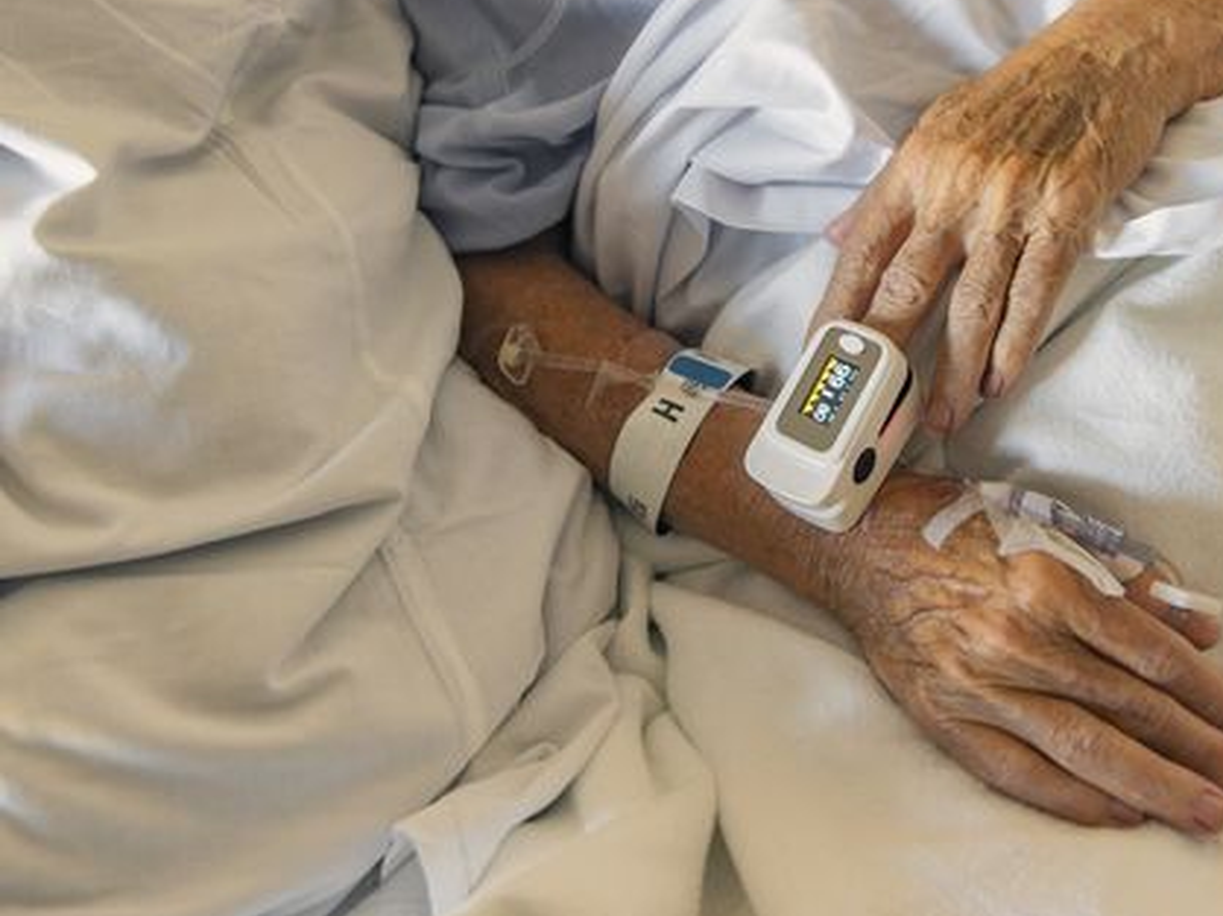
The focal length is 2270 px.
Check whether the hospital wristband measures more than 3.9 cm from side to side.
No.
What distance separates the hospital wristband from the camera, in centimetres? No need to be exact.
91 cm.
